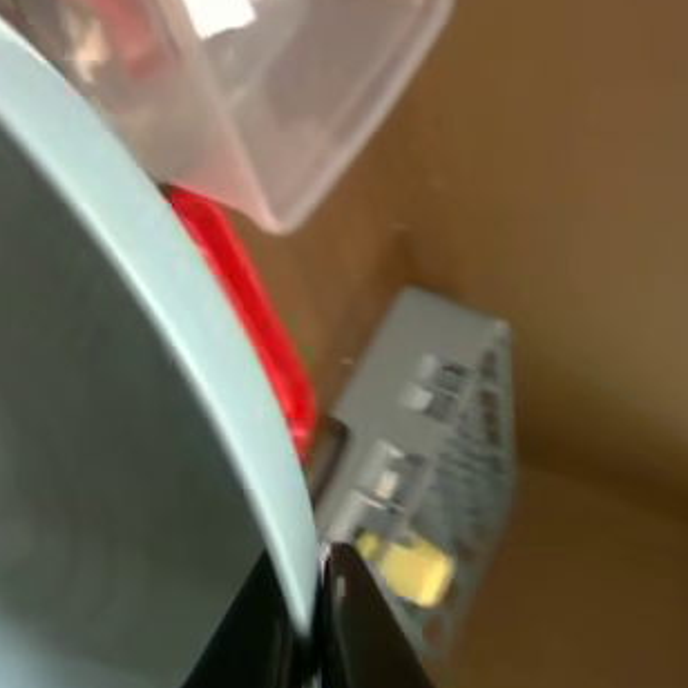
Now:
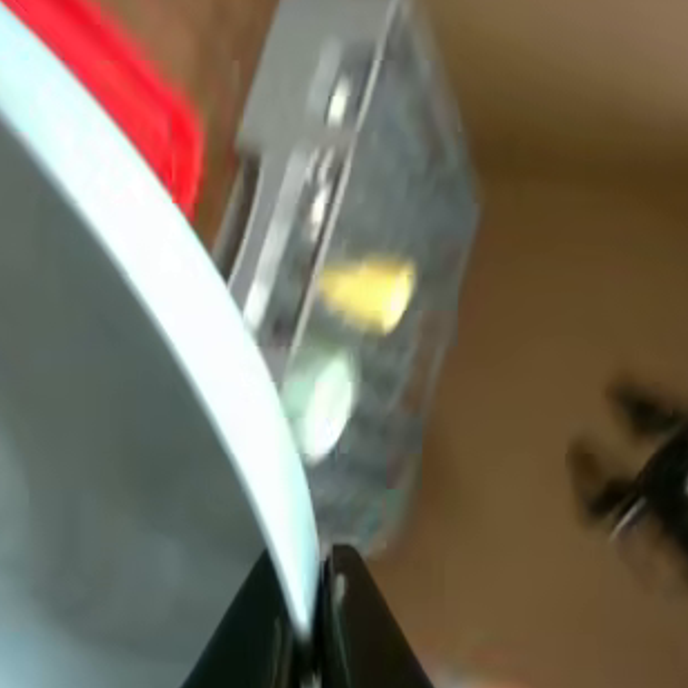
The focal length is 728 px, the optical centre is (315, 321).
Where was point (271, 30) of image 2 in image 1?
[382, 326]
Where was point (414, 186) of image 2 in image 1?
[466, 467]
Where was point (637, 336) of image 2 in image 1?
[649, 652]
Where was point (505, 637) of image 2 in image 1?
out of view
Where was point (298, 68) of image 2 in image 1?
[399, 363]
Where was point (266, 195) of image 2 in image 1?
[350, 468]
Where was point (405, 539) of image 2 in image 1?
out of view
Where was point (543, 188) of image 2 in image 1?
[576, 483]
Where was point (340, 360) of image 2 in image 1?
hidden
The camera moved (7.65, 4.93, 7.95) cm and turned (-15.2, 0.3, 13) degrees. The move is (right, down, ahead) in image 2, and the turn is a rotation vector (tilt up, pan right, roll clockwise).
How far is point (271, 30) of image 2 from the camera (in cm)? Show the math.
Match in image 1: (382, 326)
Lens distortion: small
With the camera's turn undone = (382, 326) rotated by (15.2, -0.3, -13) degrees = (357, 115)
Shift in x = 357 − 271 = 86 px
Pixels from centre = 357 − 315 = 42 px
Depth = (focal length × move right − pixels from centre × move ahead) / shift = (728 × 7.65 − 42 × 7.95) / 86 = (5569.2 − 333.9) / 86 = 5235.3 / 86 = 60.9 cm
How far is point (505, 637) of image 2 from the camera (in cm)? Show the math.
Match in image 1: out of view, so can't triangulate
Depth ≈ 95.8 cm
